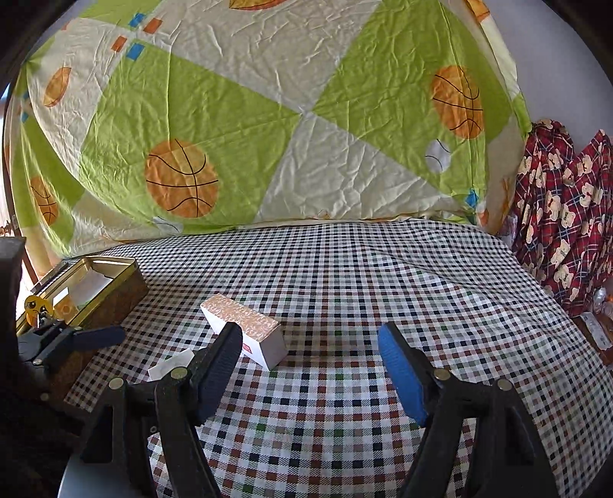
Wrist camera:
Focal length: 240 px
What distance is there between the point at <184, 281> and the point at <125, 239>?
1. 15.7 centimeters
2. 30.6 centimeters
=> 2.
Which of the point at <377, 181> or the point at <404, 316> is the shorter distance from the camera?
1. the point at <404, 316>
2. the point at <377, 181>
=> 1.
How far is the point at <370, 184> from me, looking through this camera?
1. 39.0 centimeters
2. 298.0 centimeters
3. 151.2 centimeters
4. 76.8 centimeters
=> 1.
Checking: how far is the point at <125, 239> from my camera right now?
1. 43.6 centimeters
2. 88.4 centimeters
3. 21.5 centimeters
=> 1.
How far into the scene is the point at <341, 108>, counting from the camera?
1. 32.3 centimeters
2. 21.7 centimeters
3. 9.8 centimeters
4. 14.6 centimeters
=> 1.
Would you say the point at <435, 253> lies more than 20 centimeters from where the camera is?
1. Yes
2. No
=> 1.
What depth does the camera see the point at <184, 281> at?
1. 130.6 centimeters
2. 14.7 centimeters
3. 30.5 centimeters
4. 63.1 centimeters
=> 3.
